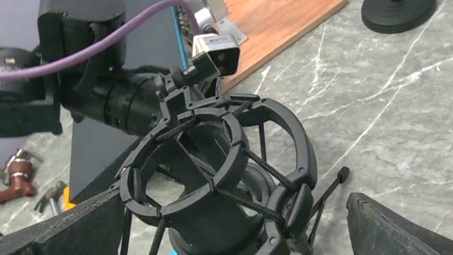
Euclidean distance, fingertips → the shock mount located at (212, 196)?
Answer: 1.0 cm
